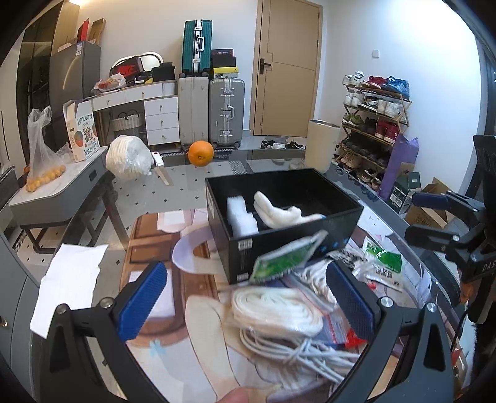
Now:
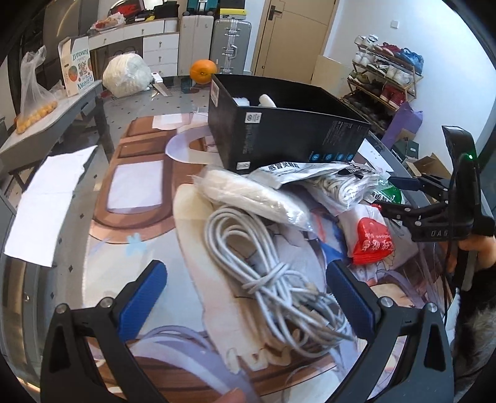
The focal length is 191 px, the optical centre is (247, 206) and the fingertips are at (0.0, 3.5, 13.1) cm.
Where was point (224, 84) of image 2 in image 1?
[217, 195]
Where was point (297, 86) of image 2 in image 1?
[290, 174]
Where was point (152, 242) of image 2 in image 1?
[170, 348]
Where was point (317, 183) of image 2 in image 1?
[310, 285]
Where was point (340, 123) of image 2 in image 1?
[330, 221]
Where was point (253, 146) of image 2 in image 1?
[249, 261]
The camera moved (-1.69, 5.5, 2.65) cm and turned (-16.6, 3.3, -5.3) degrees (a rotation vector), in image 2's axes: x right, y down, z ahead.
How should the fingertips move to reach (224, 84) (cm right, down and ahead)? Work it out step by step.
In image 1: (217, 195)
Lens distortion: too large to triangulate
Depth by eye: about 20.7 cm
Right of the camera: about -2.9 cm
Down from the camera: about -15.6 cm
From the fingertips = (right, down, depth) - fingertips = (-2.9, -15.6, 20.7) - (0.0, 3.5, 13.1) = (-2.9, -19.1, 7.6) cm
Would closing now pinch that exact spot? no
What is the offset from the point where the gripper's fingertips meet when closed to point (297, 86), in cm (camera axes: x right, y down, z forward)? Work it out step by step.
In image 1: (290, 174)
Lens distortion: too large to triangulate
Depth by eye: about 23.6 cm
Right of the camera: about 7.5 cm
Down from the camera: about -17.9 cm
From the fingertips = (right, down, depth) - fingertips = (7.5, -17.9, 23.6) - (0.0, 3.5, 13.1) = (7.5, -21.4, 10.5) cm
Would closing now pinch that exact spot? no
